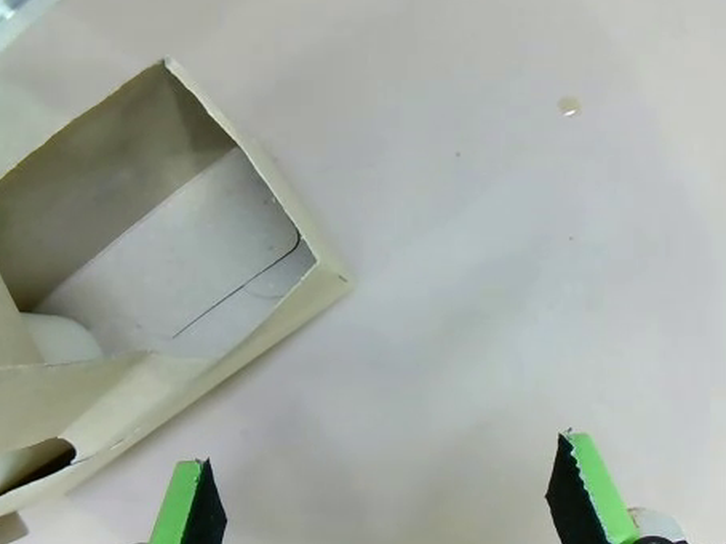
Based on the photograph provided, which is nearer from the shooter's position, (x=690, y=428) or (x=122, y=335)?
(x=690, y=428)

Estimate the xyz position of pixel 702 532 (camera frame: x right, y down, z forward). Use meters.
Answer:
(0.152, 0.111, 0.207)

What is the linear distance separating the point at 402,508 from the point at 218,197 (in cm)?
15.9

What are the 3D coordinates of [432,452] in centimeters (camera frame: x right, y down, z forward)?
(2.9, 7.3, 22.9)

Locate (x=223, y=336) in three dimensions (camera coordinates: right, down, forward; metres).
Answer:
(-0.061, 0.028, 0.248)

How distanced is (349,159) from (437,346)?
9.0cm

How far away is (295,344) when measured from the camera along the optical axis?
243 millimetres

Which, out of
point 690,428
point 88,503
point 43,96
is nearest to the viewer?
point 690,428

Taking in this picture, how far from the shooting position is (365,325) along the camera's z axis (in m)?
0.241

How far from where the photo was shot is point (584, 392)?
22.5cm

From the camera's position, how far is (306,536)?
0.755 ft

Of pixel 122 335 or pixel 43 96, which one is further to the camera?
pixel 43 96

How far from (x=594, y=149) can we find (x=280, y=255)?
0.146 meters

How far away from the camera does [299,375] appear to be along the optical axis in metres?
0.241

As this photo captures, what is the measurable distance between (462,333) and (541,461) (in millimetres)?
63

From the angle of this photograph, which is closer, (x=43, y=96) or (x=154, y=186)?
(x=154, y=186)

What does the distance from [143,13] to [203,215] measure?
0.128 m

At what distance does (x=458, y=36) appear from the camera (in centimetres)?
25.5

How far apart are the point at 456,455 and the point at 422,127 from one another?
5.55 inches

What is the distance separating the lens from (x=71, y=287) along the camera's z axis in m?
0.261

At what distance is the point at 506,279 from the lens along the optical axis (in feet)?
0.774

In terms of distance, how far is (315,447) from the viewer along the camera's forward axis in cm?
23.6

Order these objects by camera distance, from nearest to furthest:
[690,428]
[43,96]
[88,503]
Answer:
[690,428], [88,503], [43,96]
